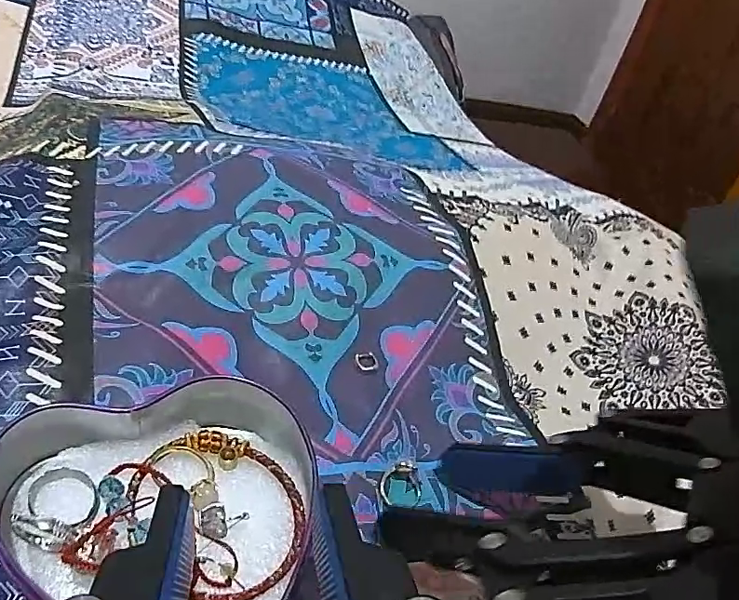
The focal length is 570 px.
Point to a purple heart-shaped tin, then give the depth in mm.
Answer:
(32,426), 145 mm

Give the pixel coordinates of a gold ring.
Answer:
(399, 482)

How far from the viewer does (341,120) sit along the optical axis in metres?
0.549

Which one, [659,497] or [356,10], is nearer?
[659,497]

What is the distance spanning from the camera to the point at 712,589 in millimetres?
98

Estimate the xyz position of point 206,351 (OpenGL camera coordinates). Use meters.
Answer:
(-0.065, -0.020, -0.221)

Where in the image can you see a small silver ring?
(364,363)

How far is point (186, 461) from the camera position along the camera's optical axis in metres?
0.164

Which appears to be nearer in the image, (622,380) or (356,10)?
(622,380)

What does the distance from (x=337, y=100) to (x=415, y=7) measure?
121.3cm

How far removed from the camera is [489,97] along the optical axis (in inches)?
77.55

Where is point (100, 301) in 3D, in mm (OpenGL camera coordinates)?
(-109, 1, -216)

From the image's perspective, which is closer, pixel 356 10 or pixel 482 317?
pixel 482 317

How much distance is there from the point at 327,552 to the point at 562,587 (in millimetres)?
60

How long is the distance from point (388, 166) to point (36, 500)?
0.967 feet

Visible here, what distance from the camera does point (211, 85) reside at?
20.82 inches

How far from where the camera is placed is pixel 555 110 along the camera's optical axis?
215.8cm

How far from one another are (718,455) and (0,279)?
0.275 m

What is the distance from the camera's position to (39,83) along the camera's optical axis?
1.445 ft

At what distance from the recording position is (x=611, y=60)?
77.98 inches
